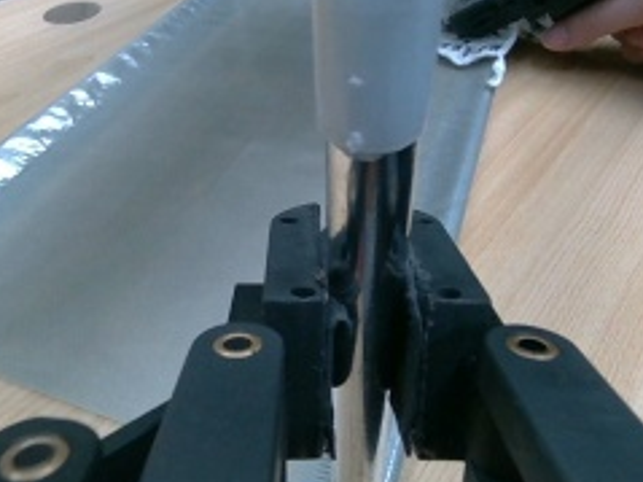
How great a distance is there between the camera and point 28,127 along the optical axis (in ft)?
1.184

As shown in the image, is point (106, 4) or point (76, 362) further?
point (106, 4)

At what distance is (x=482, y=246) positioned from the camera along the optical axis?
28.2cm

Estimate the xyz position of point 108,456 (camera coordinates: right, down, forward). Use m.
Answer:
(-0.023, 0.024, 0.063)

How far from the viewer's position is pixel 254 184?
0.317m

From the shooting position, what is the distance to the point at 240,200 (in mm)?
306

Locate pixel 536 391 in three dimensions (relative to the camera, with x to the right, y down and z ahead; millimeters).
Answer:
(24, 17, 66)

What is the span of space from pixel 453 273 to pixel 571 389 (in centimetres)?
2.4

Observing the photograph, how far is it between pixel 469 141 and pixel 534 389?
29.8 centimetres

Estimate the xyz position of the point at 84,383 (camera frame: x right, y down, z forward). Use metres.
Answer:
(-0.093, 0.056, 0.225)

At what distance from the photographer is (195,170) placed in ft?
1.066

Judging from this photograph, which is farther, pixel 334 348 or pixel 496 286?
pixel 496 286

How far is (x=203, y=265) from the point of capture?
0.272 meters

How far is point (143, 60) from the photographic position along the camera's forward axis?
0.425m

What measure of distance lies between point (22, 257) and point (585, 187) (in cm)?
29.0

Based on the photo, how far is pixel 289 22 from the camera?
0.477 metres

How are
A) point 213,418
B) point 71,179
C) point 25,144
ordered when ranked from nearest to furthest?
point 213,418, point 71,179, point 25,144

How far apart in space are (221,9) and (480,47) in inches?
8.83

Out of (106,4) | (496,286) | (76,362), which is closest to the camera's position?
(76,362)

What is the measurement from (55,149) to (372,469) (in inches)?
12.23

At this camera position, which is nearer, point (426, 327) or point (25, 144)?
point (426, 327)

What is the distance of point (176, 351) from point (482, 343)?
0.182 m

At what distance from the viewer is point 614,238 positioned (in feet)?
0.939
